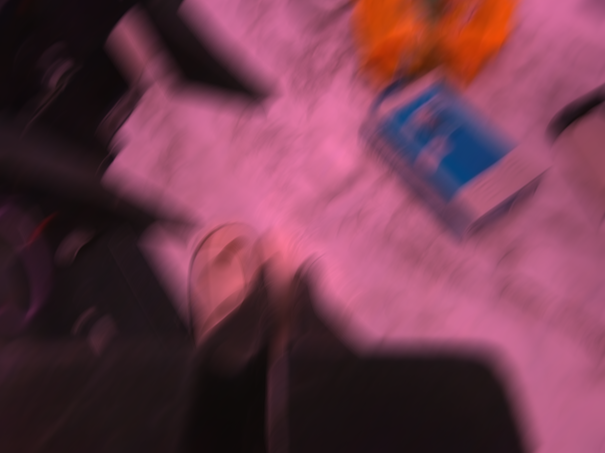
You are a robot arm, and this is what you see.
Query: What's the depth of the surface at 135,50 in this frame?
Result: ~557 mm
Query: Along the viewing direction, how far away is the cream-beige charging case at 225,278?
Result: ~145 mm
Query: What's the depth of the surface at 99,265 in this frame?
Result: ~460 mm
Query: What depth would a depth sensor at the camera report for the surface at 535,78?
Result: ~506 mm
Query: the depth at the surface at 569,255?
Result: ~410 mm
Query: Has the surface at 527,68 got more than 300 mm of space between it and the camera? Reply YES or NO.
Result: YES
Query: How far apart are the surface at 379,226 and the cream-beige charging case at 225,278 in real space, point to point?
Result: ~324 mm
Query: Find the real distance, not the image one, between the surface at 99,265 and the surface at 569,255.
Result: ~555 mm
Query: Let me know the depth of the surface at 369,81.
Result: ~532 mm
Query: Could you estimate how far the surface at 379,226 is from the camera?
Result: ~446 mm
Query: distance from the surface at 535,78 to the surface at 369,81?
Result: ~227 mm
